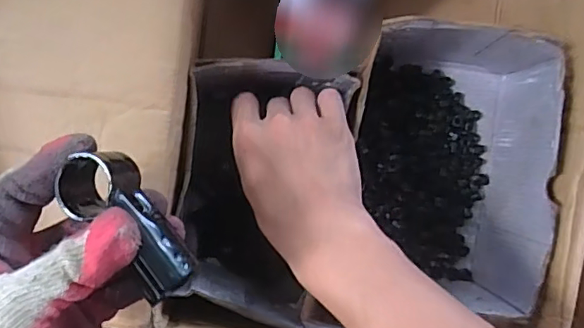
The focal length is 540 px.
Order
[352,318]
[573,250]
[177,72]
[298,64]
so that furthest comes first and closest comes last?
[298,64] > [573,250] > [177,72] > [352,318]

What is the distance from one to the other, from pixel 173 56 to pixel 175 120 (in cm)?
4.3

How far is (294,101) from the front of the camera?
1.320ft

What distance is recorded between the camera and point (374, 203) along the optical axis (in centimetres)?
47.1

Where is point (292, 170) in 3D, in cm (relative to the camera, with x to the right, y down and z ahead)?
(-0.1, 0.4, 34.9)

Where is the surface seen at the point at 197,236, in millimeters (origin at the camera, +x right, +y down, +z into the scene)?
(-86, 64, 472)

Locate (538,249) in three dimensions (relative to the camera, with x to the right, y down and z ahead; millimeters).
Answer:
(180, 63, 414)

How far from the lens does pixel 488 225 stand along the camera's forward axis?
494 millimetres

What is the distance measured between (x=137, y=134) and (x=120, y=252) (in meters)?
0.126

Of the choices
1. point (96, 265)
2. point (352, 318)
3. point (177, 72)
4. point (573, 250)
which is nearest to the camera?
point (96, 265)

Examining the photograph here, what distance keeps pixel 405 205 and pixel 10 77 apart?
33.0cm

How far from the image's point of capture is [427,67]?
0.492 metres

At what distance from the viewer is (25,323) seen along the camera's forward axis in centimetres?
21.8

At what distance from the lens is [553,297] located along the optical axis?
406 mm

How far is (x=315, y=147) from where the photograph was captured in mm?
358

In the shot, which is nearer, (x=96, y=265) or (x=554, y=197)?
(x=96, y=265)

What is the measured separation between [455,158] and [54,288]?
36.6cm

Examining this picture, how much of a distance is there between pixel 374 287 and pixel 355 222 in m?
0.041

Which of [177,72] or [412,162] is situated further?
[412,162]

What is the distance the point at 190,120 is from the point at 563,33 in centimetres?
30.0

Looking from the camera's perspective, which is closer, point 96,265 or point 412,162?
point 96,265

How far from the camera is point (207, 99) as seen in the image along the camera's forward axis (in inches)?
18.36

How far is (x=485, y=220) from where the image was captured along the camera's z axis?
49.7 cm
